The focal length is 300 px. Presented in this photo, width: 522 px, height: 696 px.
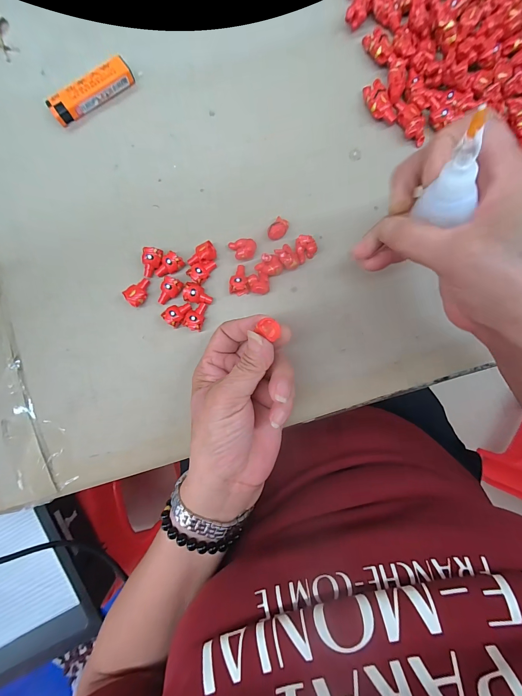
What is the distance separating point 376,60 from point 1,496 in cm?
51.9

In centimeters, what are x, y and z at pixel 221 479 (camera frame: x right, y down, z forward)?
(-2.7, 8.9, 20.1)

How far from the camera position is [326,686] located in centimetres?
14.5

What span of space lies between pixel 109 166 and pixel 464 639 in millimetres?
411

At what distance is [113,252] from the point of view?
0.268 metres

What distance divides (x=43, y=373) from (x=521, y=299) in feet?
1.162

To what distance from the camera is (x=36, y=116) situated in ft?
0.908

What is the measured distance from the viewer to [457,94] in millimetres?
259

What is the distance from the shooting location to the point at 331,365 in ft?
0.876

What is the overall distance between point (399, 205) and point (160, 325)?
209mm

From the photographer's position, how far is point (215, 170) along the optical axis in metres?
0.276

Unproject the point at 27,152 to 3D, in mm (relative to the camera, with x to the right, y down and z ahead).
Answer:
(-213, -178, 270)

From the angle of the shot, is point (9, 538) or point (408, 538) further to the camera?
point (9, 538)

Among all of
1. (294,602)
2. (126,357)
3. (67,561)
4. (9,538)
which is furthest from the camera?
(9,538)

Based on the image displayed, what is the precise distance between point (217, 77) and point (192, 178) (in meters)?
0.098

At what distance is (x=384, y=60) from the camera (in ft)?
0.869

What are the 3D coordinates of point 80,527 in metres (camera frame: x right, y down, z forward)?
(-0.296, 0.293, 0.487)

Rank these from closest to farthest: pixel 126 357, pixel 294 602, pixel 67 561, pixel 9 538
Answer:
pixel 294 602
pixel 126 357
pixel 67 561
pixel 9 538

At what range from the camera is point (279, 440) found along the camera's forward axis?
231 millimetres

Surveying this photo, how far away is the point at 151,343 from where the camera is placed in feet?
0.878

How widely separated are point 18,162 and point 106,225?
9.7 cm

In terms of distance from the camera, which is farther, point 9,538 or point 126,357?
point 9,538

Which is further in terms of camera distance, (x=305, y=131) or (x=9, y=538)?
(x=9, y=538)
